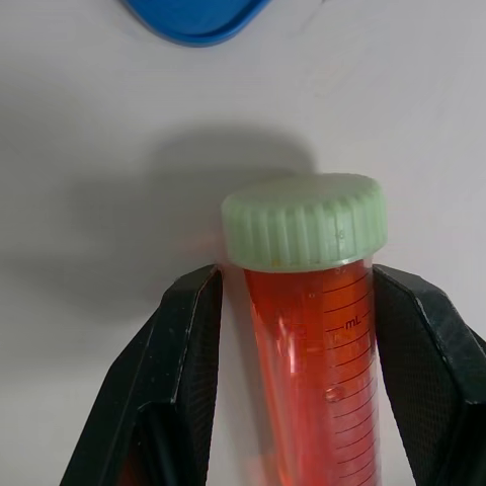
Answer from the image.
<question>Could a parallel gripper set to 0.024 m close around the light green cap? (Y/N)</question>
<answer>N</answer>
